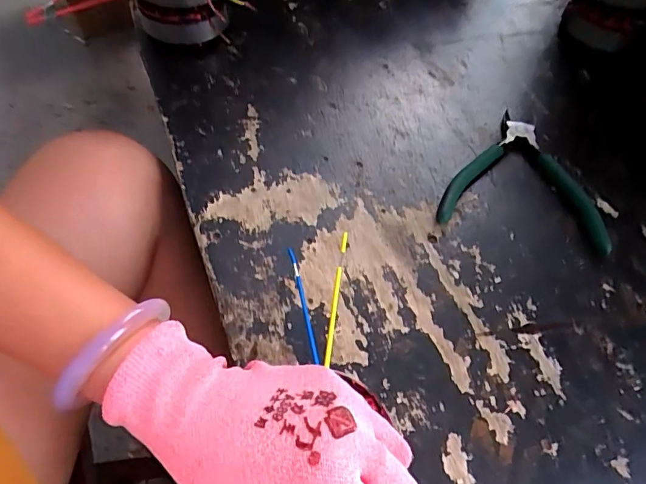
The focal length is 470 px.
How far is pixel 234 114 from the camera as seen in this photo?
42.6 centimetres

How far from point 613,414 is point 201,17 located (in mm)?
463

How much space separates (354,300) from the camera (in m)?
0.331

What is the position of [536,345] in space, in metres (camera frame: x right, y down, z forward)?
(0.144, 0.070, 0.320)

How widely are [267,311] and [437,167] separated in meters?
0.192

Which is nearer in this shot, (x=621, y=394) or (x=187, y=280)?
(x=621, y=394)

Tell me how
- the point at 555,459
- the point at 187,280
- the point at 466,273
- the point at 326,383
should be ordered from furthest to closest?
1. the point at 187,280
2. the point at 466,273
3. the point at 555,459
4. the point at 326,383

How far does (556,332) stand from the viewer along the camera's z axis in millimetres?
326

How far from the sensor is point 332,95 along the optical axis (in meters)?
0.448

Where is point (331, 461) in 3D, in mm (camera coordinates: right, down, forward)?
(3, 87, 188)

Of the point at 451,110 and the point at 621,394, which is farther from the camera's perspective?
the point at 451,110

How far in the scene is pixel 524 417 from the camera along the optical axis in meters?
0.295

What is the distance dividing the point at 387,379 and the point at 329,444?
11.7cm

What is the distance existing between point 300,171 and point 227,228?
0.268 feet

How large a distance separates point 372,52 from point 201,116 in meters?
0.190

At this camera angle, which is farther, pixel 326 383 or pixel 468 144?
pixel 468 144

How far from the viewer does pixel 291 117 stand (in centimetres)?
42.3

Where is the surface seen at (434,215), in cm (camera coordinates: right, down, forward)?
(8.8, -2.1, 37.8)

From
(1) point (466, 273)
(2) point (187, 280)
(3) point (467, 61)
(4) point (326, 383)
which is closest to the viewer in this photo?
(4) point (326, 383)

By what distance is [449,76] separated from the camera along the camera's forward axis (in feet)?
1.513

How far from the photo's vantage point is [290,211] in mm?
368

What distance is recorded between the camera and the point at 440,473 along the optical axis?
273 millimetres

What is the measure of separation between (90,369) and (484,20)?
50.4cm
